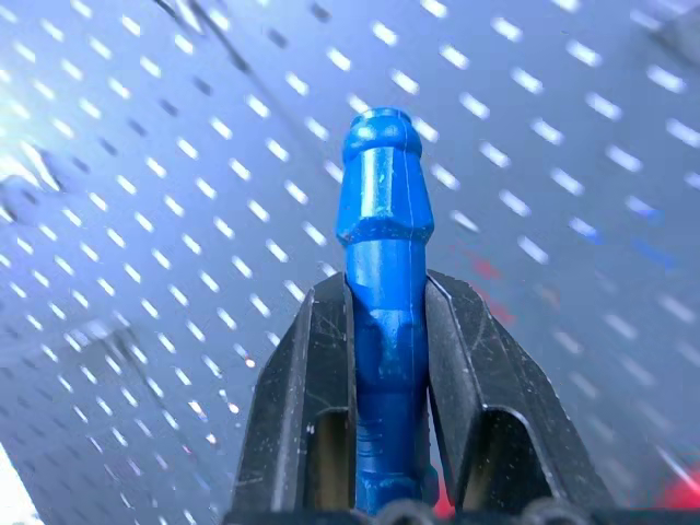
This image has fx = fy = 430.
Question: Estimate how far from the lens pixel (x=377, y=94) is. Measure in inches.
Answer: 7.5

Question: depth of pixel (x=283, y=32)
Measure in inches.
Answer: 7.6

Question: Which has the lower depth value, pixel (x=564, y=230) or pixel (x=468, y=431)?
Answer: pixel (x=468, y=431)

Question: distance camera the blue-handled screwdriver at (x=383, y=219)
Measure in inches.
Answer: 3.6

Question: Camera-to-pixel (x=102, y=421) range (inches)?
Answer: 10.5

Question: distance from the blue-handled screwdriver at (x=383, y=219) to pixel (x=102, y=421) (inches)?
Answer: 10.3

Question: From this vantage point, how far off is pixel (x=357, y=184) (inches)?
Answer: 3.9

